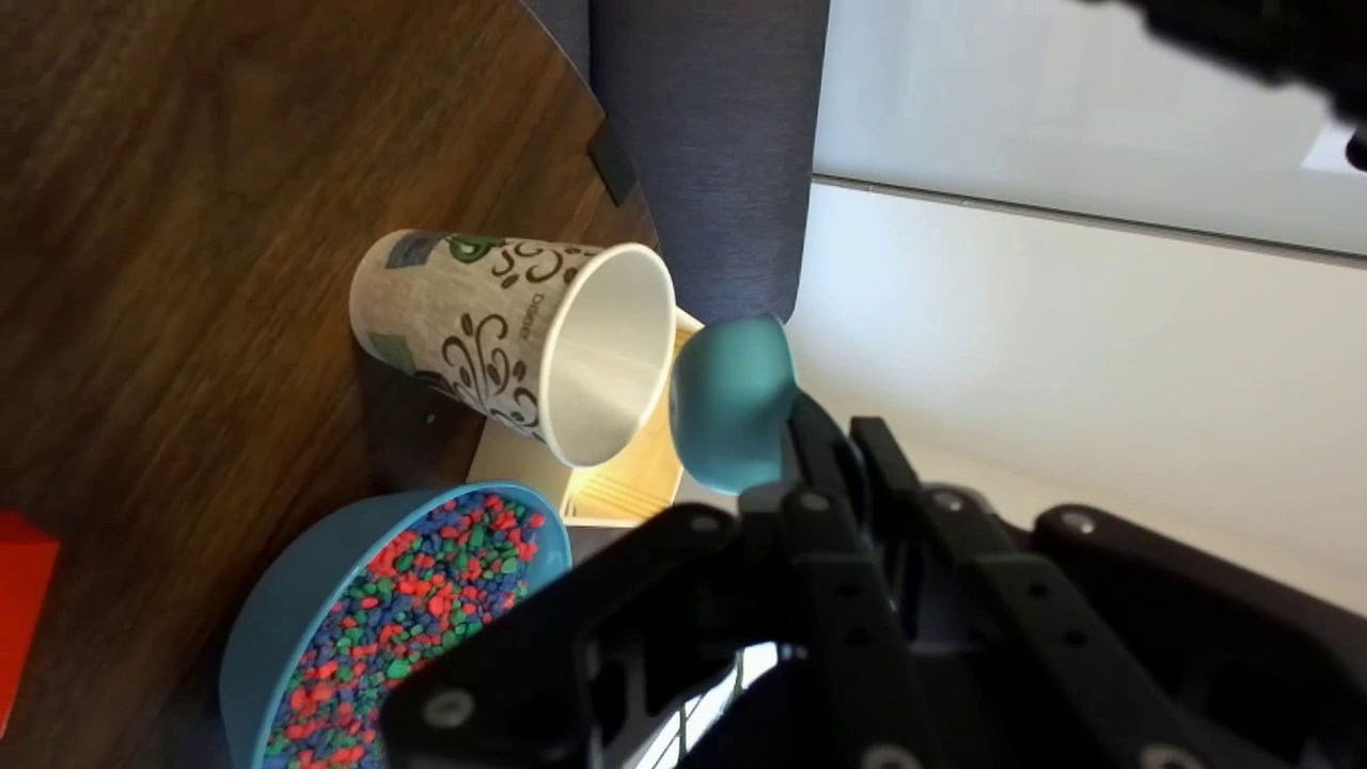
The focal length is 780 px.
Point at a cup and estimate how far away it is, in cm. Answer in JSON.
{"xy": [524, 324], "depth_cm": 26.5}
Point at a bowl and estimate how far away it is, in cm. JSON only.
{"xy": [301, 585], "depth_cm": 28.5}
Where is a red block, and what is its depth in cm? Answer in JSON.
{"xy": [26, 546], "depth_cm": 21.4}
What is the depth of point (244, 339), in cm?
28.5
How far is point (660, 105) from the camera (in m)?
1.367
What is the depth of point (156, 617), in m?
0.283
